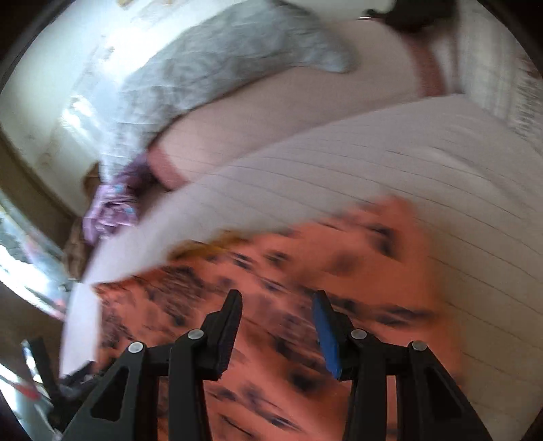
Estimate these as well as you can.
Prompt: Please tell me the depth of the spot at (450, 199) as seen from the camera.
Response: 161 millimetres

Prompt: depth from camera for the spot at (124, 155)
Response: 383 millimetres

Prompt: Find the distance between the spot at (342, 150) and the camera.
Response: 281 millimetres

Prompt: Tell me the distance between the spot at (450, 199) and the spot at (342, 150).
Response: 173 millimetres

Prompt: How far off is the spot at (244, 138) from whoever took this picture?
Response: 413 millimetres

